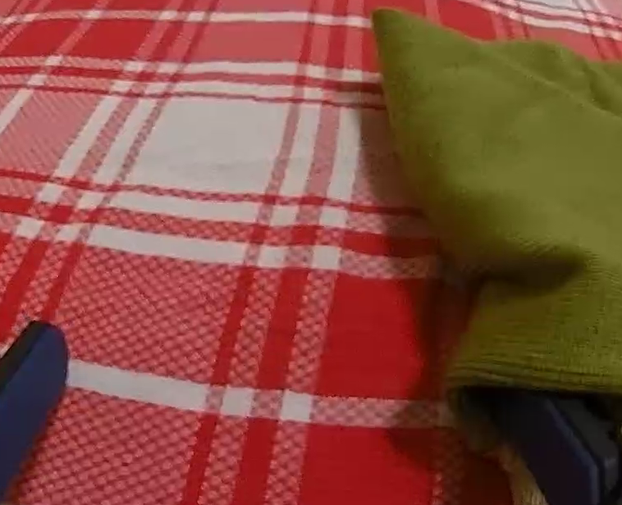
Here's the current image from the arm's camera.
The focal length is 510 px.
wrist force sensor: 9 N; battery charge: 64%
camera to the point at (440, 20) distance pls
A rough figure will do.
211 mm

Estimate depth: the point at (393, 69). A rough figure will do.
155 mm

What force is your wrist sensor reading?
9 N

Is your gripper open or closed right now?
It is open.

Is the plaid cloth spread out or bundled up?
It is spread out.

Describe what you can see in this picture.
A piece of green fabric is by the right gripper finger, above a red and white plaid cloth, with the dark blue tip of the other finger at the left edge.

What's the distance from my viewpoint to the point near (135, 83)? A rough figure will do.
171 mm

